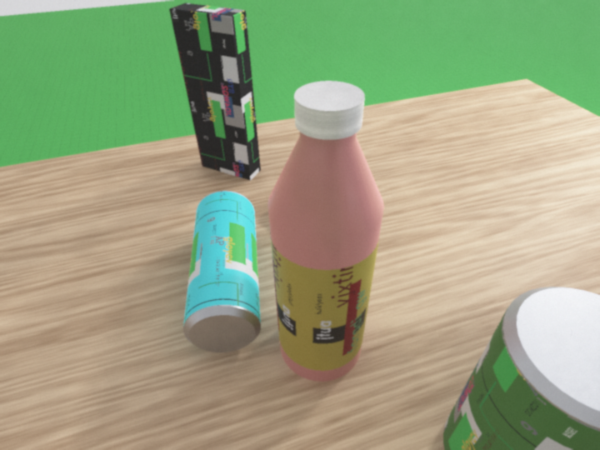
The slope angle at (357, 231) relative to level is 66 deg.
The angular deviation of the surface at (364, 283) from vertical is 0 deg.
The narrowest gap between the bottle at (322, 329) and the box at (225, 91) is 19.0 cm.
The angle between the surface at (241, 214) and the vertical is 52 deg.
